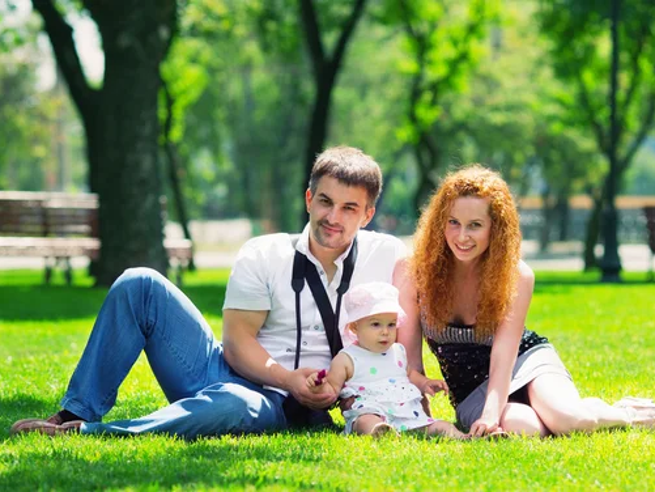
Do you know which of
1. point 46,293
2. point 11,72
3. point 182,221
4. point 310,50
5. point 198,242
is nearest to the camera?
point 46,293

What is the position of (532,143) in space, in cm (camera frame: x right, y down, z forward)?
(828, -414, 4576)

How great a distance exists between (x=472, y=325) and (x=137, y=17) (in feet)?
35.3

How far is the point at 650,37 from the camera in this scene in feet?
94.8

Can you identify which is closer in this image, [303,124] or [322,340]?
[322,340]

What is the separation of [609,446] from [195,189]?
43.9 m

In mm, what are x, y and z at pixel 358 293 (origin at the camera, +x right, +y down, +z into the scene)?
(145, 220, 5236)

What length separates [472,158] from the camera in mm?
52975

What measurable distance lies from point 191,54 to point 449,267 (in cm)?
2735

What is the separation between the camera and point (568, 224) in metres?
58.1

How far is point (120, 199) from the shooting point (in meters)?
15.5

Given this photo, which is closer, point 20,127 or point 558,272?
point 558,272

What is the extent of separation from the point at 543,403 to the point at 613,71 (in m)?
13.8

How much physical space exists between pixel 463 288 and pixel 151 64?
10.7 metres

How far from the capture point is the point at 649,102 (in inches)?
1401

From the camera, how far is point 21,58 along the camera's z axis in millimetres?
44767

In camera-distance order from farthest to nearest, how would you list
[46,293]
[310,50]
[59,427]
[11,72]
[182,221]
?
[11,72] → [182,221] → [310,50] → [46,293] → [59,427]

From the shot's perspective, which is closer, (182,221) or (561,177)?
(182,221)

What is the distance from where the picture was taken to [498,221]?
216 inches

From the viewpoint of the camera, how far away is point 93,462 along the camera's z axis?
15.3ft

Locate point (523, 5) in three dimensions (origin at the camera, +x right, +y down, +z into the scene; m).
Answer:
(6.95, -8.50, 40.19)

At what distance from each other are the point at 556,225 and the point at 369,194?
57.3 m

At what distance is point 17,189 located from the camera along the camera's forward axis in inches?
2832
